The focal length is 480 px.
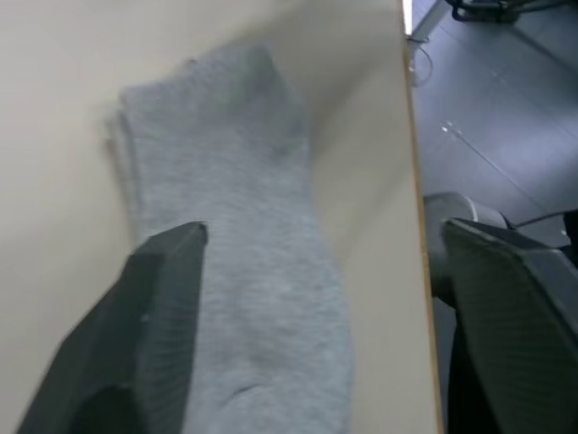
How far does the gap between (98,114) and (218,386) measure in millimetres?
120

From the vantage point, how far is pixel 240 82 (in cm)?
23.3

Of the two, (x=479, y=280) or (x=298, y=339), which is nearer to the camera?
(x=479, y=280)

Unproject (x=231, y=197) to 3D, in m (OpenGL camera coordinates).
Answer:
(-0.024, 0.008, -0.198)

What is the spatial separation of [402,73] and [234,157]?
0.441ft

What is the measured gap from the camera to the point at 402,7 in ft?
1.061

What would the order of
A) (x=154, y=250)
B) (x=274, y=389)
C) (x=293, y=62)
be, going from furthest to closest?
(x=293, y=62) → (x=274, y=389) → (x=154, y=250)

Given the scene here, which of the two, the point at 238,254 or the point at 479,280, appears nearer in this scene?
the point at 479,280

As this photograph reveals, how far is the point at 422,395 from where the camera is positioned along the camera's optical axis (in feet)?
0.618

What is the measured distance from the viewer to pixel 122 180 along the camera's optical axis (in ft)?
0.610

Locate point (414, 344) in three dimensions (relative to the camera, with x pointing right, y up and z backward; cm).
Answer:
(5.1, -5.1, -19.8)

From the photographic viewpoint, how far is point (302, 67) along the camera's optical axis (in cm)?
25.7

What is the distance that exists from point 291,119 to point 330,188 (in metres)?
0.041

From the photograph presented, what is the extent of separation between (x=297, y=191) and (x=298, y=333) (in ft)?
0.209

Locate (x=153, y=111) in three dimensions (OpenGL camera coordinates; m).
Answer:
(-0.059, 0.046, -0.206)

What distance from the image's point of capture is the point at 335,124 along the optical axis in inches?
9.62

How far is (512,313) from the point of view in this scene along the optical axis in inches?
2.92

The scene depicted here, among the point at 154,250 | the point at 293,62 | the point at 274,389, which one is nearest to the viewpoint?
the point at 154,250

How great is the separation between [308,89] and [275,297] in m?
0.119

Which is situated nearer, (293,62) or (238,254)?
(238,254)

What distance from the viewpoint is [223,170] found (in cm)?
20.4

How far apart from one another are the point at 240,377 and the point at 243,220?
0.201 feet

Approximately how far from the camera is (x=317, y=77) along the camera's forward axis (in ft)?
0.843
